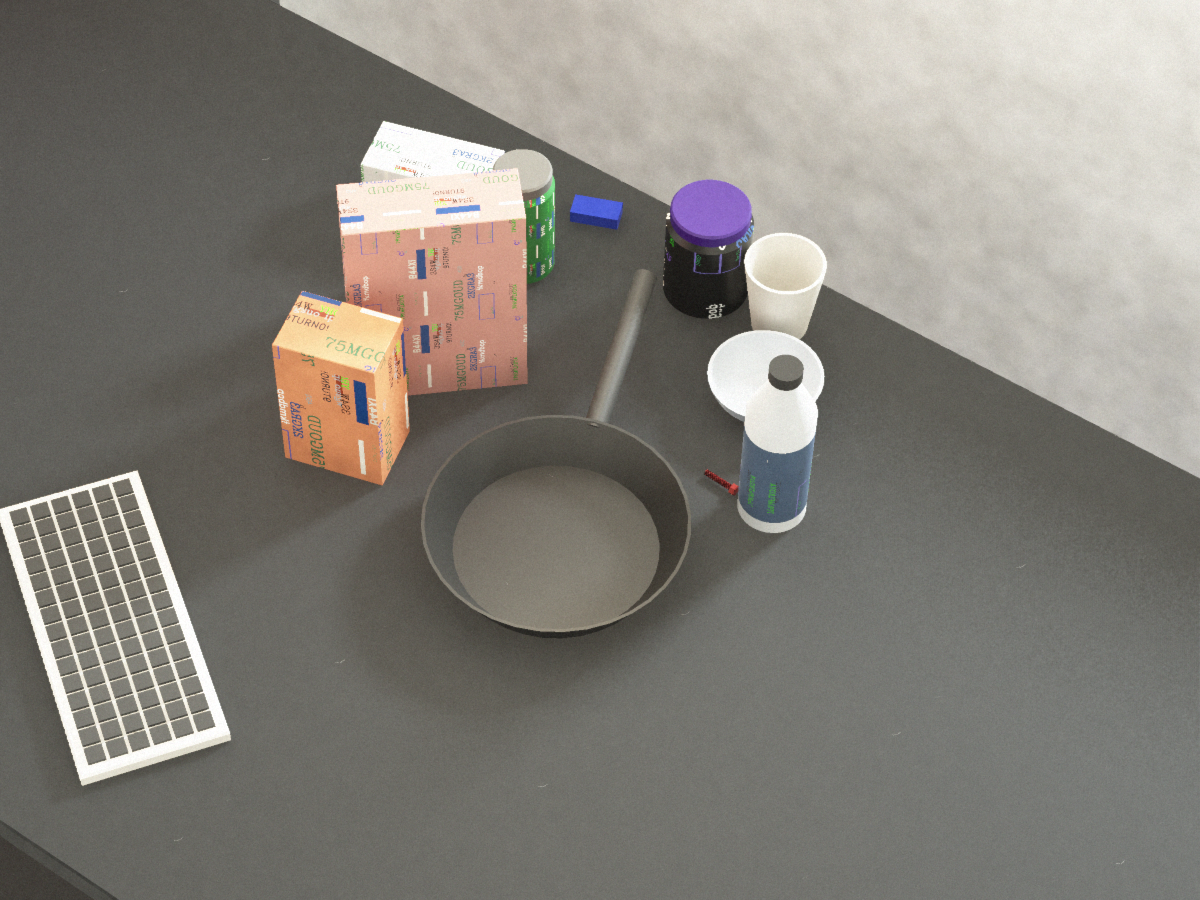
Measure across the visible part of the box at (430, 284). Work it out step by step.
True size ≈ 16.3 cm
Edges: (345, 292), (526, 276)
Size in the image = sqrt((526 - 345)^2 + (292 - 276)^2) = 182 px
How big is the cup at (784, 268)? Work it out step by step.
True size ≈ 9.2 cm
Edges: (772, 330), (791, 234)
Size in the image = sqrt((791 - 772)^2 + (330 - 234)^2) = 98 px
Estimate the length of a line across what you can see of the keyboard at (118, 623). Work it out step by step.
True size ≈ 13.0 cm
Edges: (39, 648), (183, 603)
Size in the image = sqrt((183 - 39)^2 + (648 - 603)^2) = 151 px
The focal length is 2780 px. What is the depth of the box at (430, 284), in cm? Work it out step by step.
Distance from the camera = focal length * true size / size in the image = 2780 * 16.3 / 182 = 249.0 cm
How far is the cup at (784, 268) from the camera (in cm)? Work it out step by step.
Distance from the camera = focal length * true size / size in the image = 2780 * 9.2 / 98 = 261.0 cm
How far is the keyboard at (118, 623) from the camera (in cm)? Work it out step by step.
Distance from the camera = focal length * true size / size in the image = 2780 * 13.0 / 151 = 239.3 cm
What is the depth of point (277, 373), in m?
2.46
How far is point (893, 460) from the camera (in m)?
2.56
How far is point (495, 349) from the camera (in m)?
2.57
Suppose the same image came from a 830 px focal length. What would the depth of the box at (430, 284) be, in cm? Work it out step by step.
Distance from the camera = focal length * true size / size in the image = 830 * 16.3 / 182 = 74.3 cm
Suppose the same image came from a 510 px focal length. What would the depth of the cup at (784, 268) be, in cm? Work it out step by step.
Distance from the camera = focal length * true size / size in the image = 510 * 9.2 / 98 = 47.9 cm
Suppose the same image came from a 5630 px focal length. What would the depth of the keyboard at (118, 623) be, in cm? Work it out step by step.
Distance from the camera = focal length * true size / size in the image = 5630 * 13.0 / 151 = 484.7 cm
